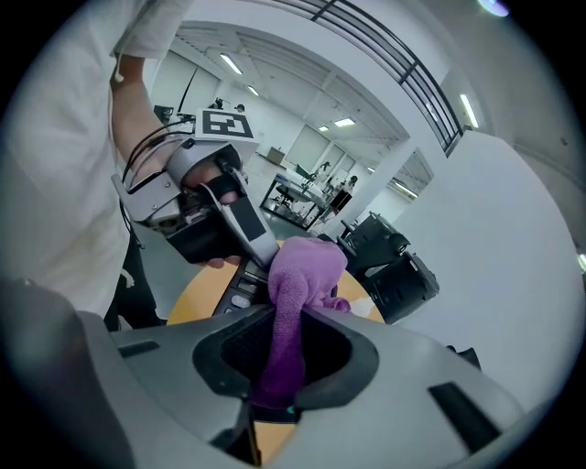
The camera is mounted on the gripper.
Estimate the camera's range to the cloth located at (296,294).
roughly 9.8 cm
Answer this for the image: the point at (406,153) closer to the camera than the point at (350,267)? Answer yes or no.
no
what depth is the point at (168,214) at
roughly 9.7 cm
Given the point at (406,244) and the point at (202,280), return the one closer to the camera.
the point at (202,280)
How far apart are the point at (397,263) and the cloth located at (296,294) in real space, point to point?
roughly 172.2 cm
What's the depth of the point at (218,189) in this frame?
roughly 11.4 cm
In this picture, how far from the camera is the point at (397,263)?
roughly 130.0 cm
